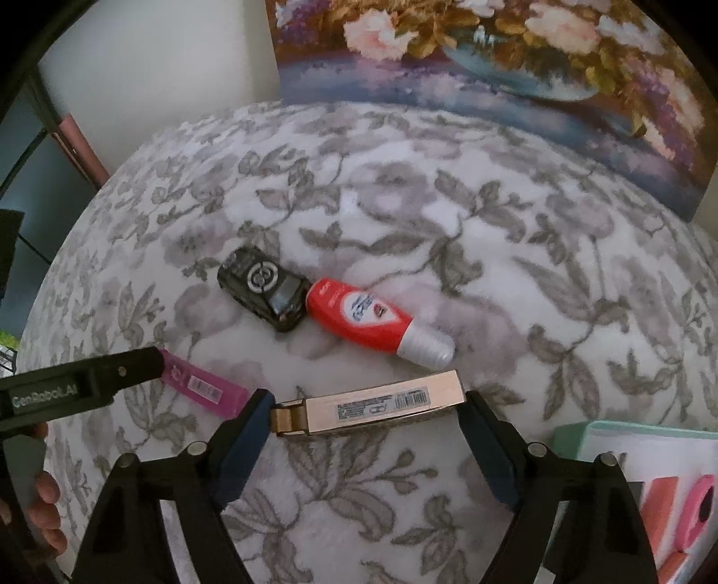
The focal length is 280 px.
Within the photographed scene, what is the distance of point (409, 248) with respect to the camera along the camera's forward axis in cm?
15.9

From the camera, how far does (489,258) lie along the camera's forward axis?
0.494 feet

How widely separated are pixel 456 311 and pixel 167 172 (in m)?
0.416

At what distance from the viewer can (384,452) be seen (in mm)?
118

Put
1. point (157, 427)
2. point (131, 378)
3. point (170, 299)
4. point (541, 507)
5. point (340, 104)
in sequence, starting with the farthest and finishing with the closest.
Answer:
point (340, 104) → point (170, 299) → point (157, 427) → point (131, 378) → point (541, 507)

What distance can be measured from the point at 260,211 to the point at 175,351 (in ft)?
0.398

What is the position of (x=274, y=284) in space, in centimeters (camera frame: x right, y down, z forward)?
(-4.5, -1.6, 13.4)

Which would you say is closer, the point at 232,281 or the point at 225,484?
the point at 225,484

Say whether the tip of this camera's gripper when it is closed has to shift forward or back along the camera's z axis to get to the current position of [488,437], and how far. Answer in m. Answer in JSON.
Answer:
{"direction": "back", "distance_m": 0.047}

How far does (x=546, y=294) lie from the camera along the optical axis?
136mm

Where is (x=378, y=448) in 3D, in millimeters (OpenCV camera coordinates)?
(7, 62, 119)

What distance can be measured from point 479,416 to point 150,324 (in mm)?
227

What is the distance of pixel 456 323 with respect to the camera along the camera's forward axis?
13.8 cm

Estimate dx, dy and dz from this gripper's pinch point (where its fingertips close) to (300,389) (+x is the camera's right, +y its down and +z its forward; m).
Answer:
(-0.034, 0.001, 0.007)

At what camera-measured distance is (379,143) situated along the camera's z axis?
0.706ft

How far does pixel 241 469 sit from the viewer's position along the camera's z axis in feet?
0.247

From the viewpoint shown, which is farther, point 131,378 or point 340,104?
point 340,104

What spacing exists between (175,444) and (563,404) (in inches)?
8.89

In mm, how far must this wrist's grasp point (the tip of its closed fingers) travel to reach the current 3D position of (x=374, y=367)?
14

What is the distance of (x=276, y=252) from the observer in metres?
0.172

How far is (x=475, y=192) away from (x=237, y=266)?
0.551 ft

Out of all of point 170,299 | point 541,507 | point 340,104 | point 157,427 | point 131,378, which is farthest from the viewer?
point 340,104

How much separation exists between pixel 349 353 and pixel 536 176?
210 millimetres

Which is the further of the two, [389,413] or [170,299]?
[170,299]

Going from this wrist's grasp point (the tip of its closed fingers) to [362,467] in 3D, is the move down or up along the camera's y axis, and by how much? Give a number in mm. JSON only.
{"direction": "down", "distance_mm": 35}

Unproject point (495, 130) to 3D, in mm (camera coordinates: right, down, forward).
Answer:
(136, -193, 214)

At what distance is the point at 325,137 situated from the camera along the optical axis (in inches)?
9.20
